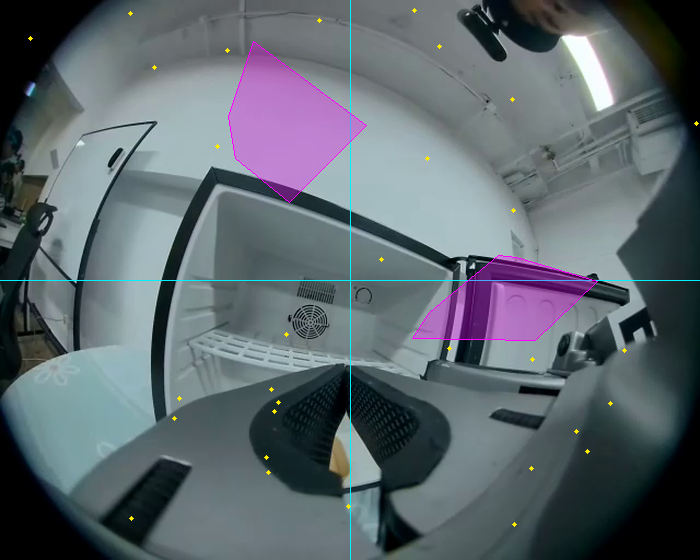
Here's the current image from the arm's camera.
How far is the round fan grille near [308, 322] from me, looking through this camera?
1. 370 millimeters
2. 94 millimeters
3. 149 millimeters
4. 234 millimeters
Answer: 1
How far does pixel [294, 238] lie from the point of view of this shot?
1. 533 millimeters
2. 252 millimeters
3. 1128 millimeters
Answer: 2
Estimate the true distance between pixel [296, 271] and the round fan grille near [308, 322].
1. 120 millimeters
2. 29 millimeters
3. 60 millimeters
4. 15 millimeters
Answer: 1
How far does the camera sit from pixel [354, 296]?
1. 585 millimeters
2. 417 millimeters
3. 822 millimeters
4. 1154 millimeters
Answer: 2
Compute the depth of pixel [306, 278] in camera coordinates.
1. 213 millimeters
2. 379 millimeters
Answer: 2
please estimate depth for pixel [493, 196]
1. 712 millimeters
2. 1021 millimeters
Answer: 2
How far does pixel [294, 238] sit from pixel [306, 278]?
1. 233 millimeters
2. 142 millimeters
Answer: 2
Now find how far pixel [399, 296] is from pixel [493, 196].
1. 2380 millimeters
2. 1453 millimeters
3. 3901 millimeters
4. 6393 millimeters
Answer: 2
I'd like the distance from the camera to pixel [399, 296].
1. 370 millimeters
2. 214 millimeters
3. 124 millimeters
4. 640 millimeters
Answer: 1
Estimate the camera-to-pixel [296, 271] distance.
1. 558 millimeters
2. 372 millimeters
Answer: 2
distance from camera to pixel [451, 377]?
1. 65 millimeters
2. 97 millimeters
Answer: 2
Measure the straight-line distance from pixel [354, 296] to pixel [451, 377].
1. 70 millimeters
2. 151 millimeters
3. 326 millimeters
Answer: 3
